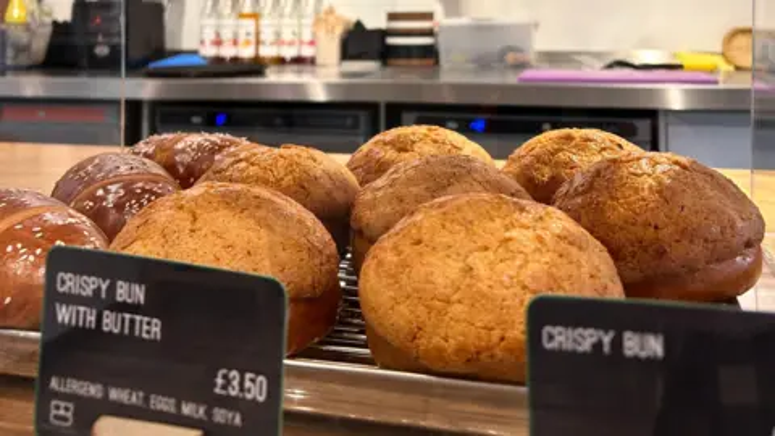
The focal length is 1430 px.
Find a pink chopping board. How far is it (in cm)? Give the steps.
Position in the image: (617, 76)
Edges: (519, 76), (717, 78)
Span in pixels = √((717 - 519)² + (78 - 76)²) = 198 px
Physical span ≈ 45.4 cm
Depth = focal length · physical span / span in pixels = 1430 · 45.4 / 198 = 327.9 cm
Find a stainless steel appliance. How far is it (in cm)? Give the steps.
Position in the image: (275, 123)
Edges: (152, 117), (375, 128)
Span in pixels = √((375 - 152)² + (128 - 117)²) = 223 px
Physical span ≈ 54.5 cm
Depth = focal length · physical span / span in pixels = 1430 · 54.5 / 223 = 349.5 cm
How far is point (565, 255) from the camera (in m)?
0.989
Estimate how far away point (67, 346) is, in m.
0.951
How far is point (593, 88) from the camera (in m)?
3.177
